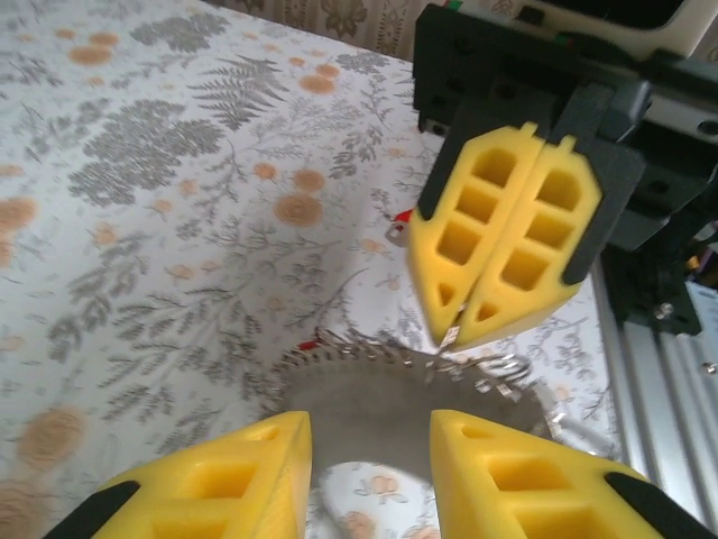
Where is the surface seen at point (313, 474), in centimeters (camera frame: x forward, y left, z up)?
(23.0, 2.6, -10.8)

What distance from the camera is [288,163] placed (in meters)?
0.40

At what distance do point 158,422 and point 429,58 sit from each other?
0.22m

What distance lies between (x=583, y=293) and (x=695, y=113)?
0.26 meters

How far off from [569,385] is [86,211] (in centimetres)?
36.6

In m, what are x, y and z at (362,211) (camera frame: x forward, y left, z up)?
(0.375, 0.000, 0.050)

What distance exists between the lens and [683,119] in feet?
0.42

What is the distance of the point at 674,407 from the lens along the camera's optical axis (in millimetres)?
303

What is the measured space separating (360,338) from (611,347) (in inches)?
7.63

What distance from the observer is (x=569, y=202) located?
12.1 cm

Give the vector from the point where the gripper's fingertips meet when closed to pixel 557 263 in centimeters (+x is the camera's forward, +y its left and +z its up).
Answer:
(2.3, -5.0, 3.6)

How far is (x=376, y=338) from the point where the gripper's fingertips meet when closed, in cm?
20.1

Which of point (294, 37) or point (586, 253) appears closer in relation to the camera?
point (586, 253)

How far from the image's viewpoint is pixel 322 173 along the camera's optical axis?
1.308 ft

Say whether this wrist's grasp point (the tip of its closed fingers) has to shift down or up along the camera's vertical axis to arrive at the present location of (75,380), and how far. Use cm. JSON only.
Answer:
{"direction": "down", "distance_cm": 2.6}

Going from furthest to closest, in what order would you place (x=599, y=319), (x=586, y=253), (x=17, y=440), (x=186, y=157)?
(x=186, y=157) > (x=599, y=319) > (x=17, y=440) > (x=586, y=253)

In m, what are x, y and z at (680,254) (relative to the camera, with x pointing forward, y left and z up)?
(0.392, -0.288, 0.014)

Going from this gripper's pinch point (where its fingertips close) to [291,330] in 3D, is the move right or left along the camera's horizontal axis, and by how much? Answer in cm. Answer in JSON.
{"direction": "left", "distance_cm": 4.9}

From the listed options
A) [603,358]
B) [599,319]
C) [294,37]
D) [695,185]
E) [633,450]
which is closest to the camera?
[695,185]

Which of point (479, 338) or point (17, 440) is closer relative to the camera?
point (479, 338)

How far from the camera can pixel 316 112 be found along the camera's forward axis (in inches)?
18.29

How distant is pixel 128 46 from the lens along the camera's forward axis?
1.582ft

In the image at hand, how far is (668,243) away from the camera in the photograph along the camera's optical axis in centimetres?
37.3

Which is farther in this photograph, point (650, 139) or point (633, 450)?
point (633, 450)

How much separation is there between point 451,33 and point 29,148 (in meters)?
0.37

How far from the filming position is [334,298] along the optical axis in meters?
0.31

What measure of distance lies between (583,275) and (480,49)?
2.86 inches
